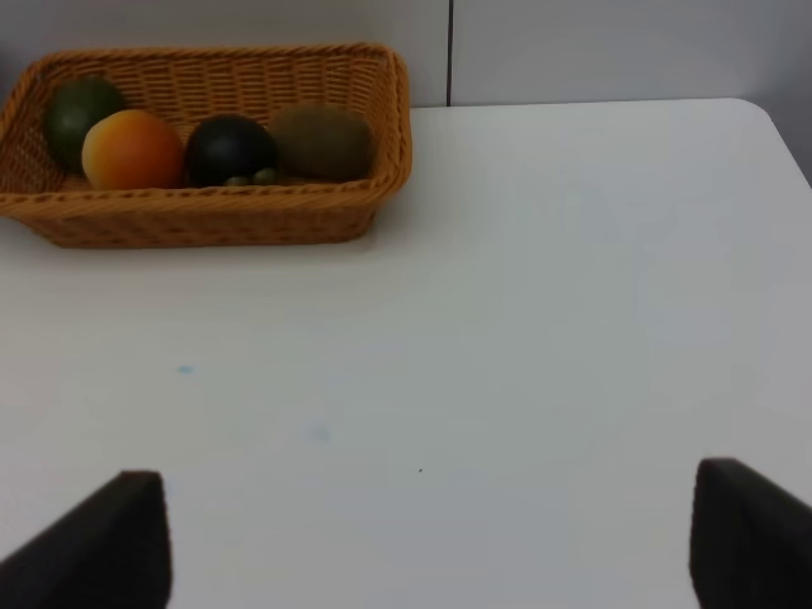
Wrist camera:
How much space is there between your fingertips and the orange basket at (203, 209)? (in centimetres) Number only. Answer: 40.2
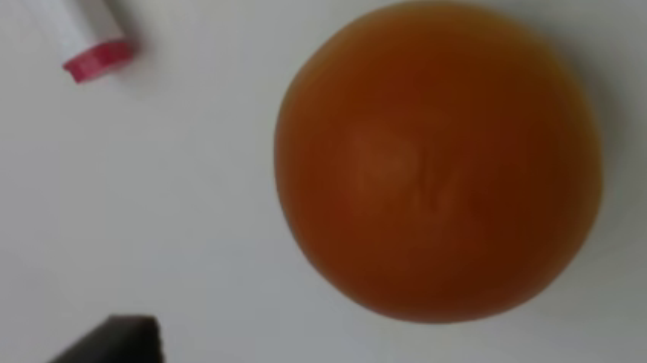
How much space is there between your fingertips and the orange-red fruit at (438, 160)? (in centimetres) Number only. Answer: 4.7
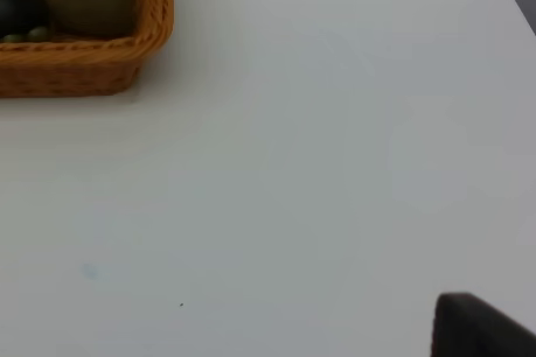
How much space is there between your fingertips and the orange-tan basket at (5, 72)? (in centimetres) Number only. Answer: 42.2
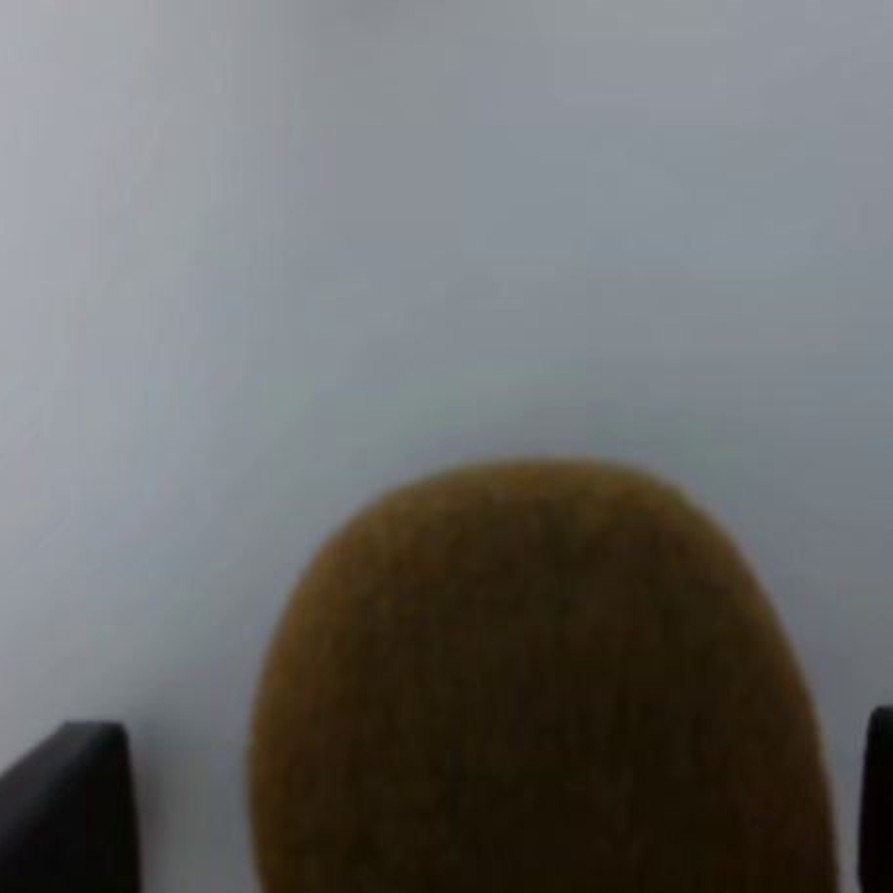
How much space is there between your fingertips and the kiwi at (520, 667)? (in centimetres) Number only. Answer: 2.3
